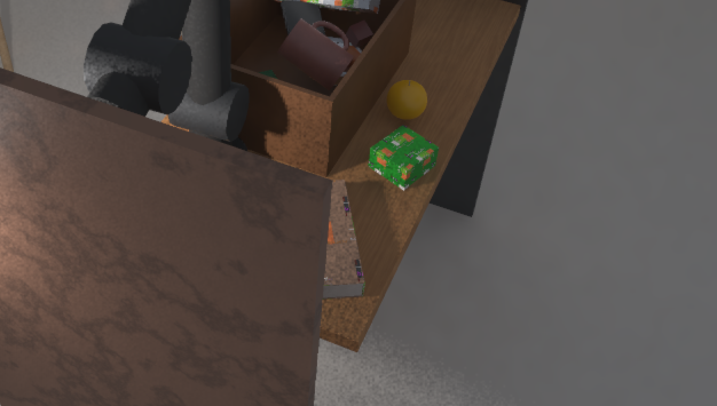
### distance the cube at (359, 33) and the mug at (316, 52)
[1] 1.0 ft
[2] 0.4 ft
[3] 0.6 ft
3

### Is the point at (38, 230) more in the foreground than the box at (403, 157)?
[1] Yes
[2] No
1

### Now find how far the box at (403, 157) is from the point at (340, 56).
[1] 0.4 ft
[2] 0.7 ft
2

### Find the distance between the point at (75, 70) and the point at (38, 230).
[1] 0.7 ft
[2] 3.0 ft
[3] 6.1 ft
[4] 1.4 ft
3

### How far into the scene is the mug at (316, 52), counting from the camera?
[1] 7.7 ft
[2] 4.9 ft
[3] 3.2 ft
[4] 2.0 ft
2

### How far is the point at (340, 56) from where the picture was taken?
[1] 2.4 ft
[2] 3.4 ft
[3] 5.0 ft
3

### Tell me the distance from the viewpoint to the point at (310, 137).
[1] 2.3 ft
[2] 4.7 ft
2

